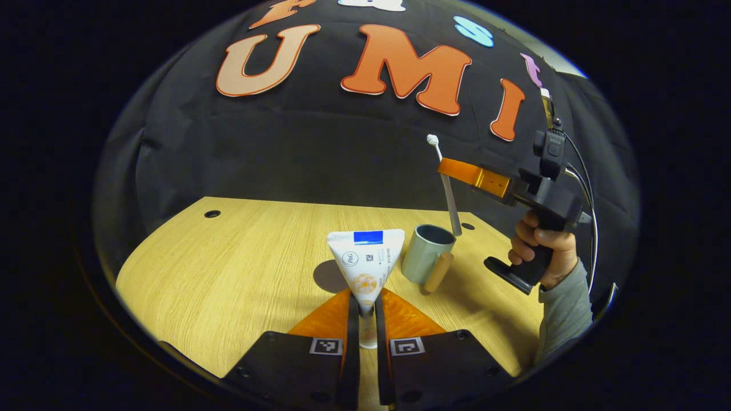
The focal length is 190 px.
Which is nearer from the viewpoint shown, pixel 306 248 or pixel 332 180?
pixel 306 248

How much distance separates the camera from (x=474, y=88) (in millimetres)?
408

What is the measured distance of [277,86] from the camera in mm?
349

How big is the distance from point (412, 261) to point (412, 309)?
208mm

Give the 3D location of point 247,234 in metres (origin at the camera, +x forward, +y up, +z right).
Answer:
(0.355, -0.063, -0.271)

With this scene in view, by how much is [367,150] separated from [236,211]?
0.45 metres

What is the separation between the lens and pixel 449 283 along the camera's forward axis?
0.29 m

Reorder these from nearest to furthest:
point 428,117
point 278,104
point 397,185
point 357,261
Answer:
point 357,261 < point 278,104 < point 428,117 < point 397,185

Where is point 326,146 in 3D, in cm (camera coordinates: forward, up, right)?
(48.7, 20.9, -11.2)

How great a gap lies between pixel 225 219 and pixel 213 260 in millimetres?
192

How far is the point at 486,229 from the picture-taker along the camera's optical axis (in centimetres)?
56.2

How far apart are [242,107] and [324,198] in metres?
0.44

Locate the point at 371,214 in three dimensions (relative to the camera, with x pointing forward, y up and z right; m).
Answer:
(0.561, -0.015, 0.018)

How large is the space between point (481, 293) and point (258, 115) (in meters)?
0.73

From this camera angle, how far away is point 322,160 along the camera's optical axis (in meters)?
0.51

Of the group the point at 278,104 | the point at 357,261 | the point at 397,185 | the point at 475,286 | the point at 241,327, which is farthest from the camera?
the point at 397,185

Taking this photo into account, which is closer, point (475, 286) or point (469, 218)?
point (475, 286)

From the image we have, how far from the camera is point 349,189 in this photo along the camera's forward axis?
58.1 centimetres

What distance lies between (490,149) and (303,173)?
68.8 cm

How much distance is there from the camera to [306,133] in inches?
17.84

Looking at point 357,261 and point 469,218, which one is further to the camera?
point 469,218

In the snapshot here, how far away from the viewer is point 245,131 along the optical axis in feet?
1.34

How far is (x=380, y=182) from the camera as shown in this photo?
1.909 ft
